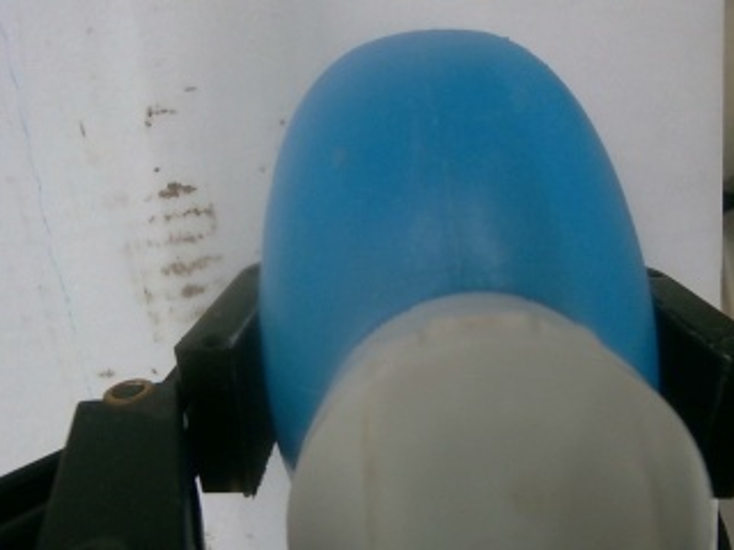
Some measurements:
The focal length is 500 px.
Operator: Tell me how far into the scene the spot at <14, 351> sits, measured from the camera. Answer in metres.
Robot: 0.247
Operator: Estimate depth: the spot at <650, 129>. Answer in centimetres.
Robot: 20.4
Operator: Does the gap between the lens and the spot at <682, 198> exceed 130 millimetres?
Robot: yes
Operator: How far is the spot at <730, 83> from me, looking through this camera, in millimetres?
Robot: 299
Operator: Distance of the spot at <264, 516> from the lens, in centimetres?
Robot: 25.2
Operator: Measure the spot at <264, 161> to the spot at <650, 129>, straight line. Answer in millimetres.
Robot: 166
